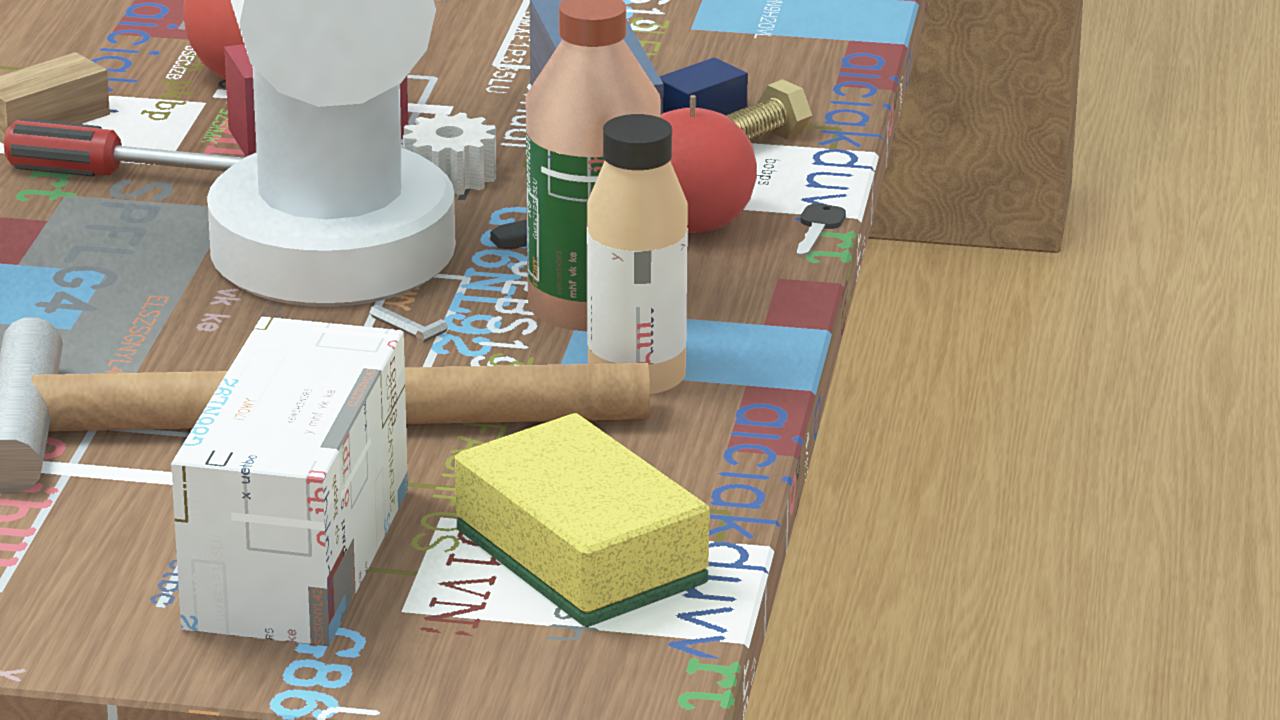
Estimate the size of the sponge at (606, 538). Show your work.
Actual size ≈ 10.7 cm
Endpoints: (476, 447), (682, 591)
Size in the image = sqrt((682 - 476)^2 + (591 - 447)^2) = 251 px
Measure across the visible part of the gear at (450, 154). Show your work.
Actual size ≈ 3.8 cm
Endpoints: (419, 154), (495, 154)
Size in the image = 495 - 419 = 76 px
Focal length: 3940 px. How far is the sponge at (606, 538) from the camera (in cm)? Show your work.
Depth = focal length * actual size / size in the image = 3940 * 10.7 / 251 = 168.0 cm
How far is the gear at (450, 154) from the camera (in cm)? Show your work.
Depth = focal length * actual size / size in the image = 3940 * 3.8 / 76 = 197.0 cm
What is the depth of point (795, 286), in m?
1.832
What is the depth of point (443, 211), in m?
1.828
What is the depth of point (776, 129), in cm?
197.0
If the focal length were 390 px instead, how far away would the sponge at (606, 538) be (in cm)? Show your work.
Depth = focal length * actual size / size in the image = 390 * 10.7 / 251 = 16.6 cm
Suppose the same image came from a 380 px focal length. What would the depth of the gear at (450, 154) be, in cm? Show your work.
Depth = focal length * actual size / size in the image = 380 * 3.8 / 76 = 19.0 cm
